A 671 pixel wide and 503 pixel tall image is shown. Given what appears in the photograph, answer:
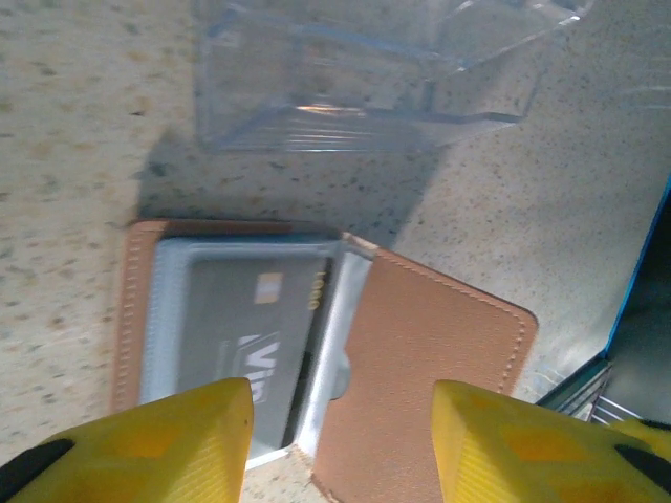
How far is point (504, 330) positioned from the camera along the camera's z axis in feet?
0.433

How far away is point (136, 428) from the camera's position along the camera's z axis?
2.73 inches

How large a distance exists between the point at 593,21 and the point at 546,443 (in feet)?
0.913

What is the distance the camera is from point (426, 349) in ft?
0.494

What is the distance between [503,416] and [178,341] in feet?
0.357

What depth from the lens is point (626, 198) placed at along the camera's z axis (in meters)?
0.405

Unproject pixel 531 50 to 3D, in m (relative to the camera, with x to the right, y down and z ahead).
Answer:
(0.105, -0.107, 0.216)

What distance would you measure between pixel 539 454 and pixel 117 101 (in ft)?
0.407

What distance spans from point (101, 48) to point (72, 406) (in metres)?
0.104

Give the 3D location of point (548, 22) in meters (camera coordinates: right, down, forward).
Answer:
(0.115, -0.123, 0.218)

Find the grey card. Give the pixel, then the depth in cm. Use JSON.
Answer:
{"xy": [246, 325], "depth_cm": 15.6}

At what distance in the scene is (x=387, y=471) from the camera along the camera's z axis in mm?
165

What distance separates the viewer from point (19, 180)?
0.099 m

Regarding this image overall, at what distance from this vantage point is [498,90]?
210 millimetres

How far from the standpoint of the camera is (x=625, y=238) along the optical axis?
44.9cm

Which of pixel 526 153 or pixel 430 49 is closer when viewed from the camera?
pixel 430 49

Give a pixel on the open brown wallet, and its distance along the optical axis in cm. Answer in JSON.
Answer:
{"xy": [419, 356], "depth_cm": 15.3}

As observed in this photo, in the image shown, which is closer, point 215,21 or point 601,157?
point 215,21

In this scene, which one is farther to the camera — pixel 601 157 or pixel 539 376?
pixel 539 376
